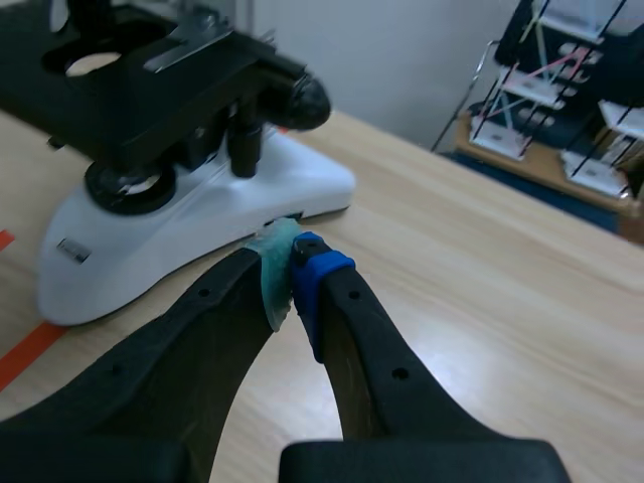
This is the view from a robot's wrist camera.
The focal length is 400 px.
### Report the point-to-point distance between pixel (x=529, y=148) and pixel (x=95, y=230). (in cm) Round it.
115

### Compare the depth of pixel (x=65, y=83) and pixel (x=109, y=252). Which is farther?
pixel (x=109, y=252)

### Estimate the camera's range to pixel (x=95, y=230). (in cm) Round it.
28

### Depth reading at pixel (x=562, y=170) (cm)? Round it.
108

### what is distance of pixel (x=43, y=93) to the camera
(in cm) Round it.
18

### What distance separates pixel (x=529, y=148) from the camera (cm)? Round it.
112

